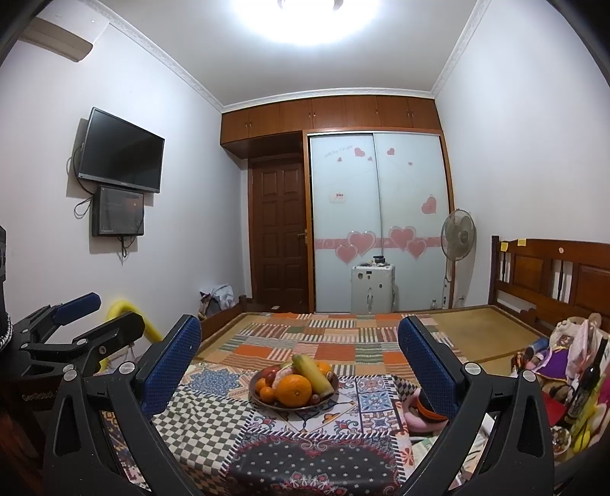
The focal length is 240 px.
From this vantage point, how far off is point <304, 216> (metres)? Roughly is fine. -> I'd estimate 3.0 metres.
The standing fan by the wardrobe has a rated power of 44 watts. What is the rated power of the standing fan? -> 44 watts
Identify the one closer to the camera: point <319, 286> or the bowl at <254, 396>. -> The bowl at <254, 396>, by the look of it.
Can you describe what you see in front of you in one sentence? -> A bowl of fruit sits on patterned cloths in front of my gripper, in a bedroom with a wall-mounted TV, a standing fan, a wooden headboard and a wardrobe with sliding doors.
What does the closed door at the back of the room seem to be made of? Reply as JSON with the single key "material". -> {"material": "wood"}
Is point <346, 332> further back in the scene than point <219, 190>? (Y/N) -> N
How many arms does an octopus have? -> Eight arms
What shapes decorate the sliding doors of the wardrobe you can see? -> Pink and red hearts
